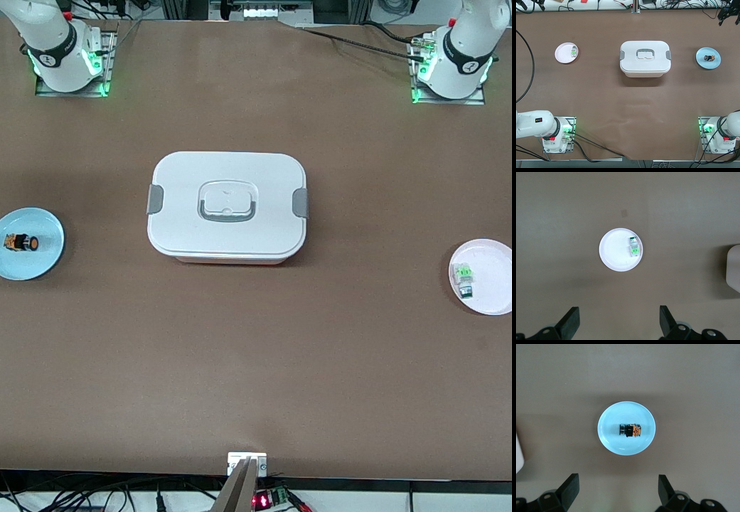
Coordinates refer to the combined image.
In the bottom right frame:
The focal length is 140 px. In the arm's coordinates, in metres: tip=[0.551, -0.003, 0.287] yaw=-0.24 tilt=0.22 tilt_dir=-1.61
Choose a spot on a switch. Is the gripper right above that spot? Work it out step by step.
Switch: pixel (630, 430)
Where the gripper would land: (620, 418)
Offset right in the image ≈ 0.032 m
Offset up in the image ≈ -0.037 m
Image right, in the arm's axes = (cos(yaw), sin(yaw)) = (cos(-0.24), sin(-0.24)) = (0.971, -0.238)
Image up, in the arm's axes = (-sin(yaw), cos(yaw)) = (0.238, 0.971)
Move = offset right × image right + offset up × image up = 0.032 × (0.971, -0.238) + (-0.037) × (0.238, 0.971) = (0.022, -0.044) m
New position = tip + move = (0.551, -0.003) + (0.022, -0.044) = (0.573, -0.047) m
Length of the move = √(0.022² + (-0.044)²) = 0.049 m
Lined up (within 0.02 m)? 0.049 ≥ 0.02, so no
